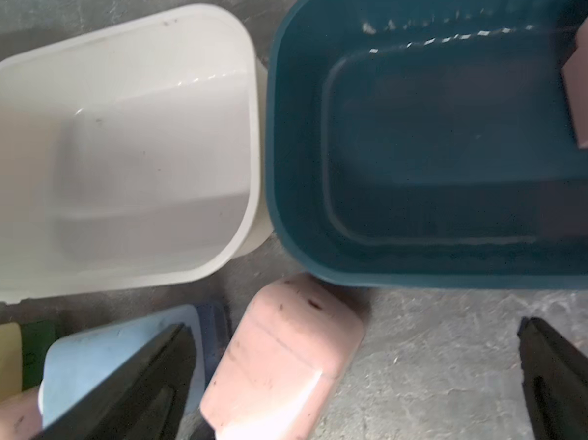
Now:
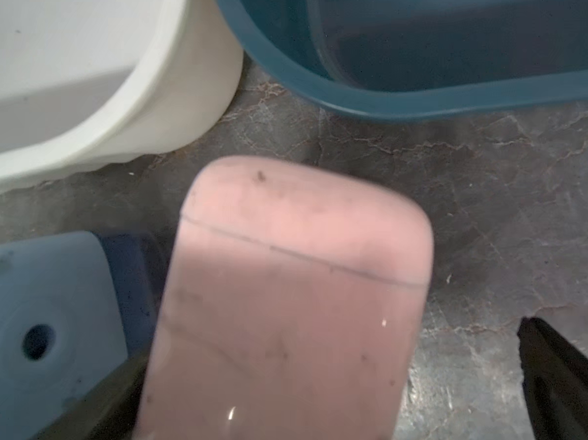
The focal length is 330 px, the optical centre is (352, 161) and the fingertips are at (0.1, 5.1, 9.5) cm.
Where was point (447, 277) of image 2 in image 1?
[394, 359]
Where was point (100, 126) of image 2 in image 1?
[212, 267]
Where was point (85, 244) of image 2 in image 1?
[191, 314]
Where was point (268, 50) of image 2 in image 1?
[289, 242]
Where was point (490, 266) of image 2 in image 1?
[422, 356]
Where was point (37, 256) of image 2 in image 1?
[173, 322]
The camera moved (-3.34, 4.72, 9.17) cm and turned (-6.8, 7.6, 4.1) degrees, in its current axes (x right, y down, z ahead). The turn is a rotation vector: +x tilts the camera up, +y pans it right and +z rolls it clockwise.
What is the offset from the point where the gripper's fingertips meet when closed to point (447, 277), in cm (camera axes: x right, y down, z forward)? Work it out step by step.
Same point in image 1: (394, 359)
Lens distortion: small
Without the rotation = (394, 359) rotated by (6.8, -7.6, -4.1) degrees = (361, 306)
Disparity in x = 361 - 447 = -86 px
Pixels from centre = 361 - 352 = 9 px
Depth = (focal length * move right - pixels from centre * move ahead) / disparity = (330 * (-3.34) - 9 * 9.17) / (-86) = (-1102.2 - 82.53) / (-86) = -1184.73 / (-86) = 13.8 cm
Right of the camera ≈ 4.0 cm
Down from the camera ≈ 4.5 cm
Offset = (right, down, depth) - fingertips = (4.0, 4.5, 13.8) - (0.1, 5.1, 9.5) = (3.9, -0.6, 4.3) cm
Between the fingers? no
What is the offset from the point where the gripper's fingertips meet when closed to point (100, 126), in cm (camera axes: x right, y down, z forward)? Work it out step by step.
Same point in image 1: (212, 267)
Lens distortion: small, but non-square pixels can throw off triangulation
Depth by eye ≈ 8.2 cm
Right of the camera = (x - centre x) * depth / focal length = (100 - 352) * 8.2 / 330 = -6.3 cm
Down from the camera = (y - centre y) * depth / focal length = (126 - 161) * 8.2 / 330 = -0.9 cm
Offset = (right, down, depth) - fingertips = (-6.3, -0.9, 8.2) - (0.1, 5.1, 9.5) = (-6.4, -6.0, -1.3) cm
Between the fingers? no
